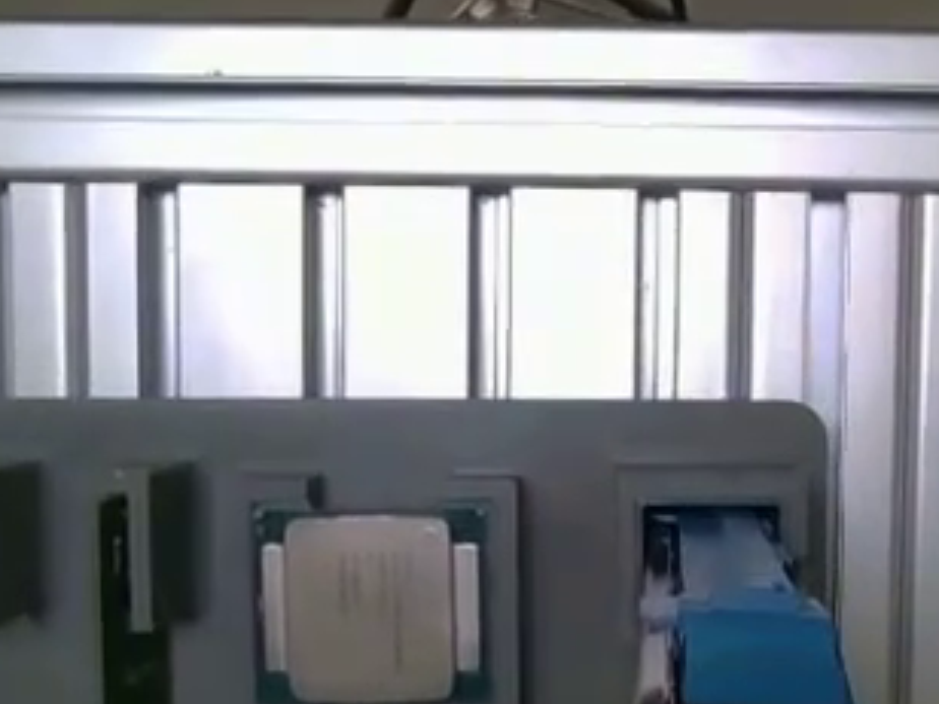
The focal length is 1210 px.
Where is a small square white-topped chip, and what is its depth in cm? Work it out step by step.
Pixel: (367, 580)
Edge pixels: (367, 516), (367, 702)
Apparent size = 702 - 516 = 186 px
Real size ≈ 4.2 cm
Depth = focal length · real size / apparent size = 1210 · 4.2 / 186 = 27.3 cm
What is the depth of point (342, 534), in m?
0.267
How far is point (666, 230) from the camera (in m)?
0.287
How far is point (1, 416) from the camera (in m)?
0.277
